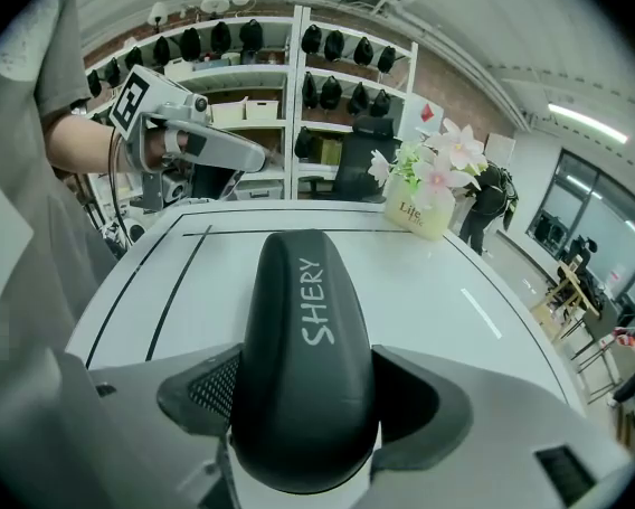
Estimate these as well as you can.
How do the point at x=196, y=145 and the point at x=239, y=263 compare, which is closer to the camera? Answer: point at x=196, y=145
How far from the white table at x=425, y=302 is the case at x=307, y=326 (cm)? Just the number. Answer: 14.8
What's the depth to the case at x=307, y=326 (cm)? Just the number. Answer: 7.4
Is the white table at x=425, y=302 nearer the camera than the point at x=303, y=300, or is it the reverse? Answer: point at x=303, y=300
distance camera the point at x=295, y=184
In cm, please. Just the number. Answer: 142.8
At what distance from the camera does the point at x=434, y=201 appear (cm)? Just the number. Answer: 18.3
